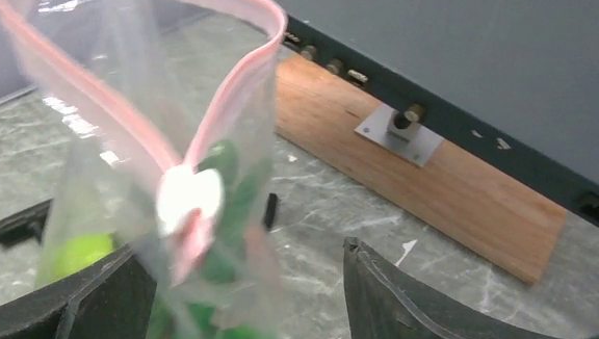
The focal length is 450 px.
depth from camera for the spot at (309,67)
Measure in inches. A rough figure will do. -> approximately 28in
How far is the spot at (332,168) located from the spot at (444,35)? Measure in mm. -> approximately 276mm
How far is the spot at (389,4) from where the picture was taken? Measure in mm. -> approximately 335mm
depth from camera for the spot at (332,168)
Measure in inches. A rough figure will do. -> approximately 23in
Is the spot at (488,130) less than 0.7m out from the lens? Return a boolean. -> true
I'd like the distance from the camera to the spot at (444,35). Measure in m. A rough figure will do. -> approximately 0.32m
